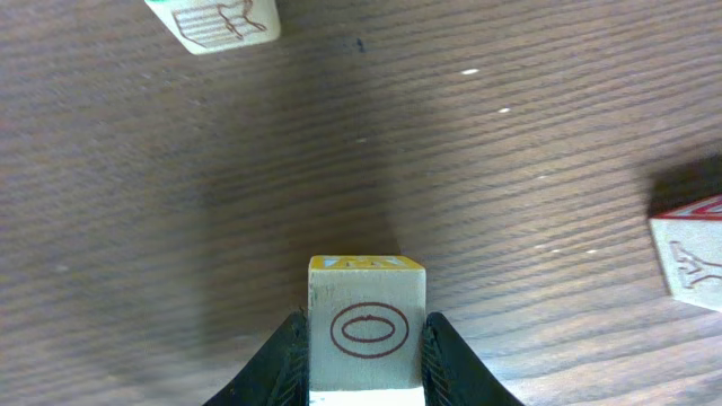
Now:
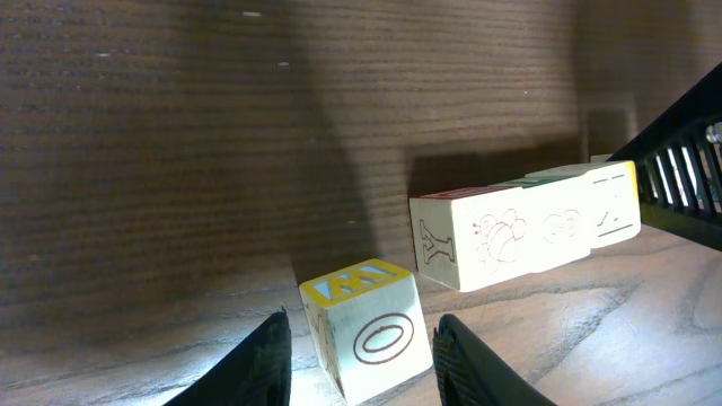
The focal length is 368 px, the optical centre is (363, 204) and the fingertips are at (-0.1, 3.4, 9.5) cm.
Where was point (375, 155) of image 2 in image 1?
[604, 179]
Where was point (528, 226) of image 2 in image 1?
out of view
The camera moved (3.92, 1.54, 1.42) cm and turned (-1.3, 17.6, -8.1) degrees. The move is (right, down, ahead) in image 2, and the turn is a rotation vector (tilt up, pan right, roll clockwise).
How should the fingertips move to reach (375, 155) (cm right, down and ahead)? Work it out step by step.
Same point in image 1: (604, 179)
Lens distortion: small
Corrected for the turn = (604, 179) rotated by (1.3, -17.6, 8.1) degrees = (468, 197)
Shift in x = 468 − 375 = 93 px
Pixels from centre = 468 − 363 = 105 px
Depth = (focal length × move right − pixels from centre × move ahead) ÷ shift = (368 × 3.92 − 105 × 1.42) ÷ 93 = (1442.56 − 149.1) ÷ 93 = 1293.46 ÷ 93 = 13.9 cm
Right of the camera = (x − centre x) × depth ÷ focal length = (375 − 363) × 13.9 ÷ 368 = 0.5 cm
Down from the camera = (y − centre y) × depth ÷ focal length = (155 − 204) × 13.9 ÷ 368 = -1.9 cm
From the fingertips = (right, down, depth) − fingertips = (0.5, -1.9, 13.9) − (-0.1, 3.4, 9.5) = (0.6, -5.3, 4.4) cm
Between the fingers? no
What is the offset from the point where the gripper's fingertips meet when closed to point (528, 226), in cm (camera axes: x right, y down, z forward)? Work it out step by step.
Same point in image 1: out of view, so can't triangulate
Depth by eye ≈ 12.6 cm
Right of the camera = (x − centre x) × depth ÷ focal length = (528 − 363) × 12.6 ÷ 368 = 5.6 cm
Down from the camera = (y − centre y) × depth ÷ focal length = (226 − 204) × 12.6 ÷ 368 = 0.8 cm
From the fingertips = (right, down, depth) − fingertips = (5.6, 0.8, 12.6) − (-0.1, 3.4, 9.5) = (5.7, -2.6, 3.1) cm
Between the fingers? no
